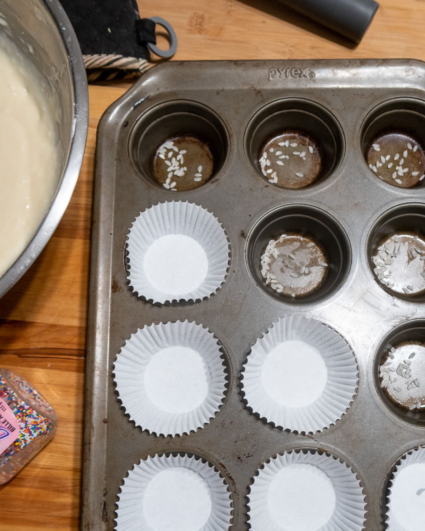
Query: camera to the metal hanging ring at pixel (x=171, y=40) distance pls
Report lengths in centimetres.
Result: 42.0
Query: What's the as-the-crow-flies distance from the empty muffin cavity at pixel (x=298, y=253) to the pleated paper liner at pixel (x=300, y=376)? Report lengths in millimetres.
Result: 84
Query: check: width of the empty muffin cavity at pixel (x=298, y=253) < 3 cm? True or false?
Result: false
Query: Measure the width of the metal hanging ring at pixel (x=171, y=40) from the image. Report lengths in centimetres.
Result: 2.8
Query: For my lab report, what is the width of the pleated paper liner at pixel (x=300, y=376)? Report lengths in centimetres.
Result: 7.4
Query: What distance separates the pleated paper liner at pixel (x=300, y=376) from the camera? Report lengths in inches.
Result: 15.3
